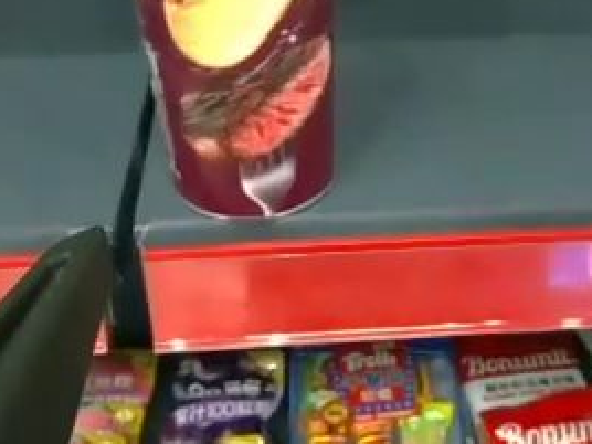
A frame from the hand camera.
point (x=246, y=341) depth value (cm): 28
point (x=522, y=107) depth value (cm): 33
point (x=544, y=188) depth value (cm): 28
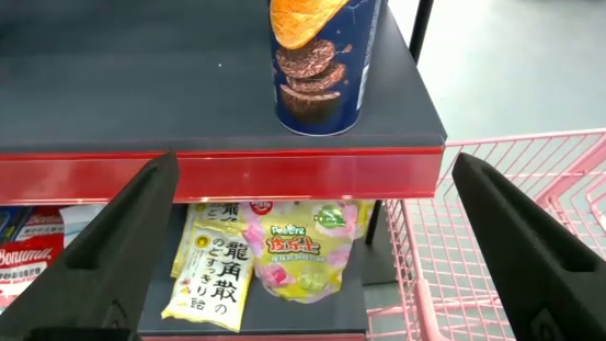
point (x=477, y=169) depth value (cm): 12
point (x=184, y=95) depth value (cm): 31
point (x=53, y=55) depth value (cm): 36
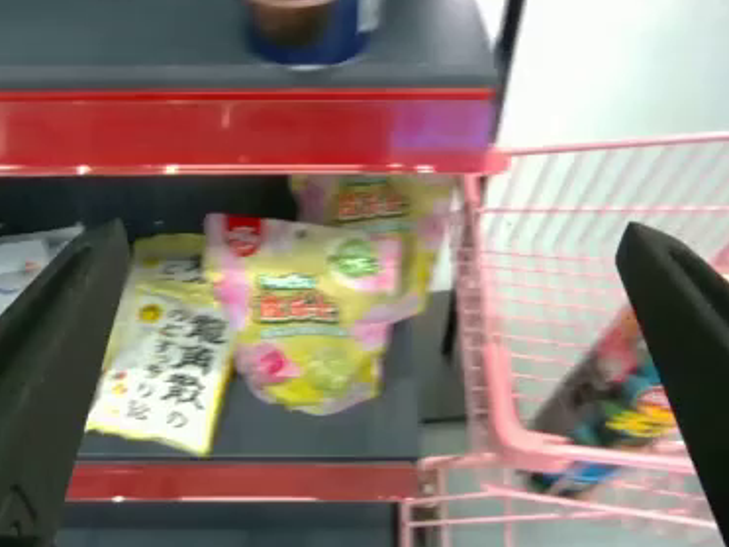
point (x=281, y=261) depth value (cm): 57
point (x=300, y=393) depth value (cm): 64
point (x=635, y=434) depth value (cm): 42
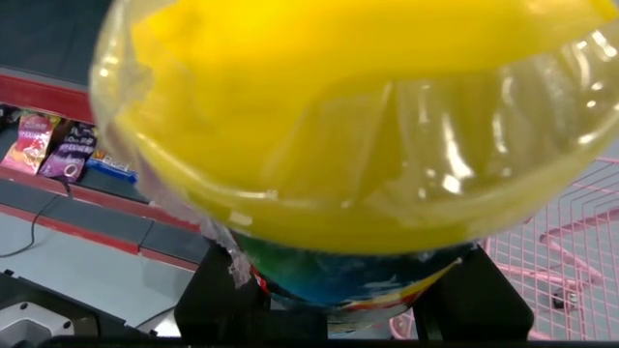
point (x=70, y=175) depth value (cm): 81
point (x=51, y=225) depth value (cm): 130
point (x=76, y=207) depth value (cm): 129
